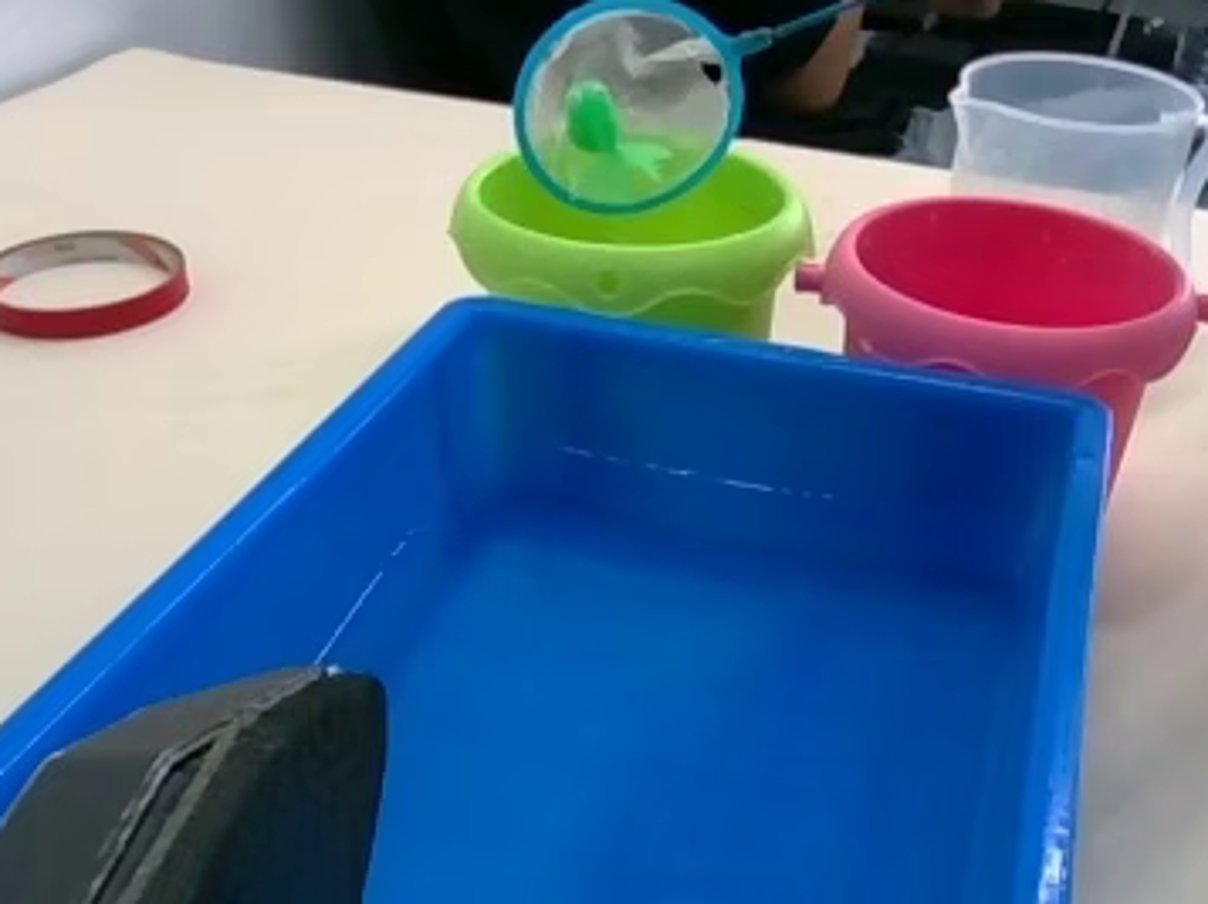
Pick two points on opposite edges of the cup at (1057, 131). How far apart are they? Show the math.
Actual span ≈ 10.4 cm
Edge pixels: (953, 98), (1207, 179)
Span in pixels = sqrt((1207 - 953)^2 + (179 - 98)^2) = 267 px
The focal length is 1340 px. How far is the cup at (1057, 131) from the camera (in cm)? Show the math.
Distance = focal length * actual span / span in pixels = 1340 * 10.4 / 267 = 52.2 cm
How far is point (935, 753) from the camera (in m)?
0.344
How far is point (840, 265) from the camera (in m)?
0.416
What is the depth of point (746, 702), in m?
0.357
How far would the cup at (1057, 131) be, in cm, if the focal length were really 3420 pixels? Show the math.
Distance = focal length * actual span / span in pixels = 3420 * 10.4 / 267 = 133.2 cm
